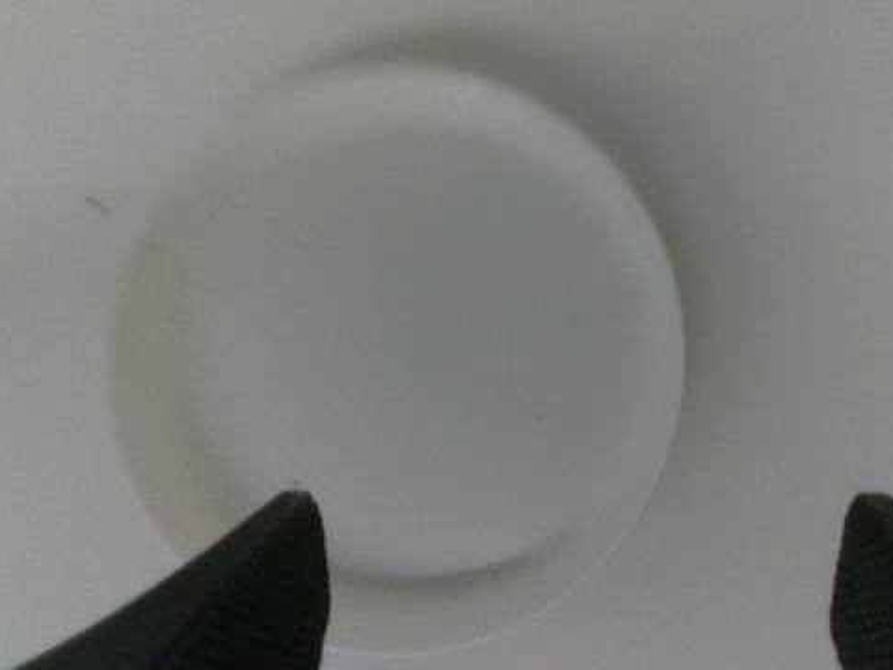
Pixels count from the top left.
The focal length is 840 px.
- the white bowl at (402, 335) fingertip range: 16.9 cm
